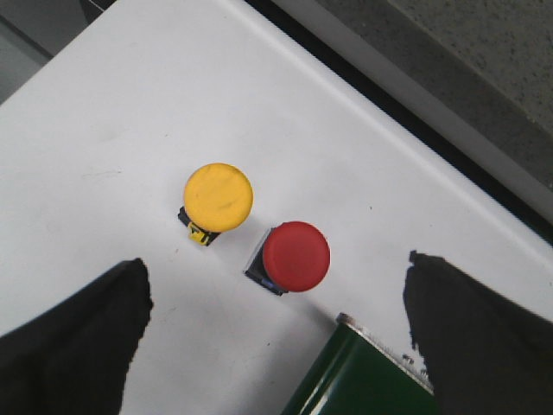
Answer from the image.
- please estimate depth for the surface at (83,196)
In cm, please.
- Somewhere near 29.2 cm.
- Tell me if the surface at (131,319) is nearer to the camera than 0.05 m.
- no
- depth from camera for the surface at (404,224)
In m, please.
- Estimated at 0.339 m.
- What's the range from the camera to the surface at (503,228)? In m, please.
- Approximately 0.356 m.
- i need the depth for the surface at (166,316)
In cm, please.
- 28.6 cm.
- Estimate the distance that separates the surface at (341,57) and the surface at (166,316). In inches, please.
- Roughly 9.6 in.
